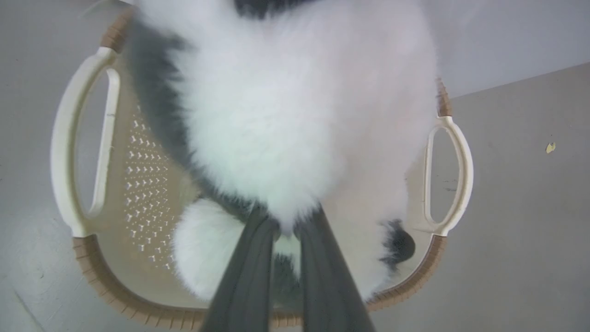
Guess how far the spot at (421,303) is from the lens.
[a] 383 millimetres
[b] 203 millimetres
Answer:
a
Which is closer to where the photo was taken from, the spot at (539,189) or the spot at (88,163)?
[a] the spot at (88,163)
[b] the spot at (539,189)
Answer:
a
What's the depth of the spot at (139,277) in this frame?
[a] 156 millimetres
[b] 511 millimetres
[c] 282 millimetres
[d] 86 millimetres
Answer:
a
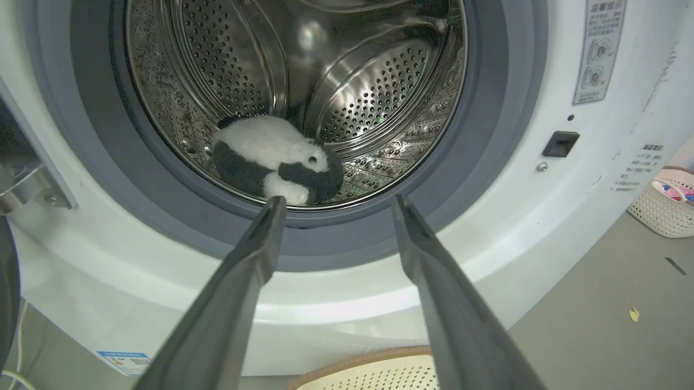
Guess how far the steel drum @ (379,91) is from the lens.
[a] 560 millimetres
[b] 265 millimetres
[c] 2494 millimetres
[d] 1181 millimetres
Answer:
a
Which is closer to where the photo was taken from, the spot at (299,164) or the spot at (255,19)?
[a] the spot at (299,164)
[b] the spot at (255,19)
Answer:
a
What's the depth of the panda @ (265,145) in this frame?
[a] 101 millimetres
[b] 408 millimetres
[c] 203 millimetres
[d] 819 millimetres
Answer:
b
